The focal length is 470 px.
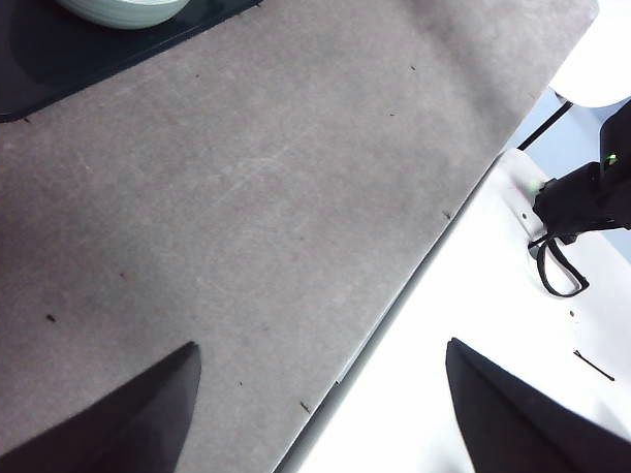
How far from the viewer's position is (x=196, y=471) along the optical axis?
0.265 meters

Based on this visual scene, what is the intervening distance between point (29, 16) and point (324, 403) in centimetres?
31.8

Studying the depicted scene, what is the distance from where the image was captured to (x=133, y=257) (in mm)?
287

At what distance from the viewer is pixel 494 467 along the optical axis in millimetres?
94

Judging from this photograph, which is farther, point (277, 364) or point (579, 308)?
point (579, 308)

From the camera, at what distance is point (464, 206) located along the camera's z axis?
45.1 centimetres

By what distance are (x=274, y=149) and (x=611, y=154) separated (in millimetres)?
290

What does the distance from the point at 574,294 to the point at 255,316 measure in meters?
0.333

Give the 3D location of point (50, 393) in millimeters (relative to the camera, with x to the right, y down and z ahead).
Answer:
(-137, 82, 246)

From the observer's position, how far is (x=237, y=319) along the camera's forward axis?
0.997ft

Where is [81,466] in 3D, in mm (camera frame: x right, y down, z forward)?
(-36, 35, 73)

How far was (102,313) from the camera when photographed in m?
0.270

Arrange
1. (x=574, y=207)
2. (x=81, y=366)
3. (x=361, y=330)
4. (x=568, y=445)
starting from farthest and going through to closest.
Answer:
(x=574, y=207)
(x=361, y=330)
(x=81, y=366)
(x=568, y=445)

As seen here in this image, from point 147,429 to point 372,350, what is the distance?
0.266 m

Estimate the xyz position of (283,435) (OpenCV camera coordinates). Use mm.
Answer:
(-20, 124, 293)

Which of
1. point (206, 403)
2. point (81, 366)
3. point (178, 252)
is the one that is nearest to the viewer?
point (81, 366)

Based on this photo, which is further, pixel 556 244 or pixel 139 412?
pixel 556 244

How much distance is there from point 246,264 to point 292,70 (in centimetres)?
18.1

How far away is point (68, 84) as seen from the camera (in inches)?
11.91

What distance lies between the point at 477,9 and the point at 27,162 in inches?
20.58

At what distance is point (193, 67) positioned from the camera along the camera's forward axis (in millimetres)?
354

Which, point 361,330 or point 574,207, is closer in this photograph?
point 361,330

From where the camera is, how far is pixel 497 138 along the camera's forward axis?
50.2 centimetres
